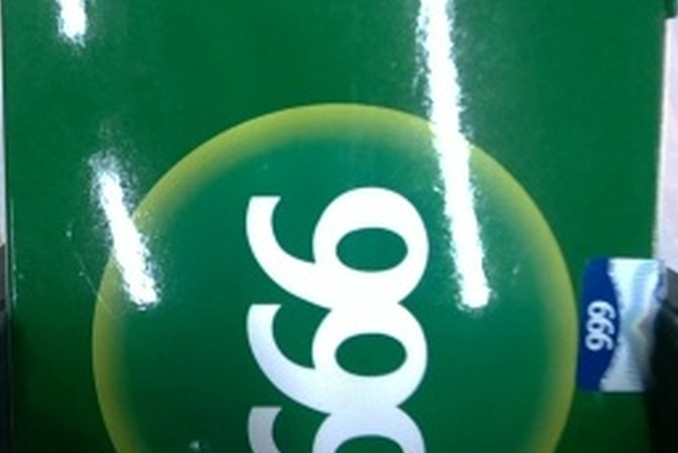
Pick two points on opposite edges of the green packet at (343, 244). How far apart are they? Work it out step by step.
Actual size ≈ 7.7 cm
Edge pixels: (10, 246), (653, 244)
Size in pixels = √((653 − 10)² + (246 − 244)²) = 643 px
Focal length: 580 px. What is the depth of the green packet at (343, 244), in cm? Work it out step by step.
Depth = focal length × actual size / size in pixels = 580 × 7.7 / 643 = 6.9 cm
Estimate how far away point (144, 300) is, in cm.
6.8
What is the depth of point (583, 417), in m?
0.070
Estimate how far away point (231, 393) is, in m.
0.069
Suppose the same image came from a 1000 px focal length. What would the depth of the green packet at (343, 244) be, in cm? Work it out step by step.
Depth = focal length × actual size / size in pixels = 1000 × 7.7 / 643 = 12.0 cm
